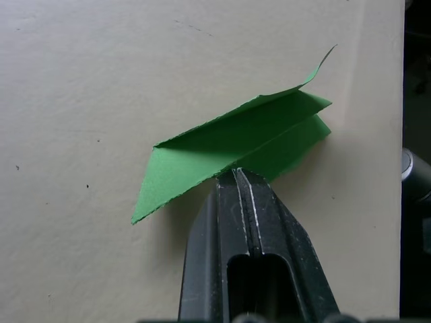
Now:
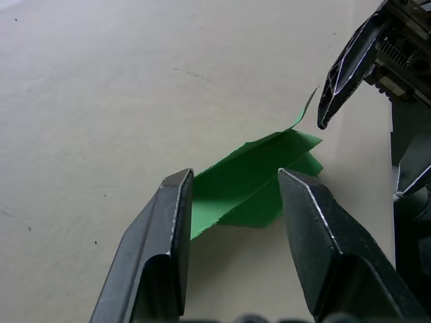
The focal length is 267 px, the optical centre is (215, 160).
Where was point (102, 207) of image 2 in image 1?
[95, 152]
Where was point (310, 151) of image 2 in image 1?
[318, 113]
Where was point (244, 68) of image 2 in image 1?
[251, 25]
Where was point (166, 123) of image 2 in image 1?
[166, 73]
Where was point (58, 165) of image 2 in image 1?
[49, 107]
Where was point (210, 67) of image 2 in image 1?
[215, 21]
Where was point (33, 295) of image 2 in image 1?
[19, 234]
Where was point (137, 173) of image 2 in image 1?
[133, 121]
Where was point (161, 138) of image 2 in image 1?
[161, 88]
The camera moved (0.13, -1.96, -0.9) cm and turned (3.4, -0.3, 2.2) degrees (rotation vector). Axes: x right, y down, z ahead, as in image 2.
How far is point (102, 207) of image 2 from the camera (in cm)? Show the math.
Same point in image 1: (95, 152)
Lens distortion: small
Corrected for the turn = (95, 152) rotated by (-3.4, 0.3, -2.2) degrees = (97, 172)
Parallax in y = 172 - 207 = -35 px
Pixels from centre = 172 - 160 = 12 px
Depth = (focal length * move down - pixels from centre * move ahead) / parallax = (267 * (-1.96) - 12 * (-0.9)) / (-35) = (-523.32 - (-10.8)) / (-35) = -512.52 / (-35) = 14.6 cm
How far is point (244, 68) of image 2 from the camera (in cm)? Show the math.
Same point in image 1: (251, 25)
Lens distortion: small
Corrected for the turn = (251, 25) rotated by (-3.4, 0.3, -2.2) degrees = (247, 43)
Parallax in y = 43 - 68 = -25 px
Pixels from centre = 43 - 160 = -117 px
Depth = (focal length * move down - pixels from centre * move ahead) / parallax = (267 * (-1.96) - (-117) * (-0.9)) / (-25) = (-523.32 - 105.3) / (-25) = -628.62 / (-25) = 25.1 cm
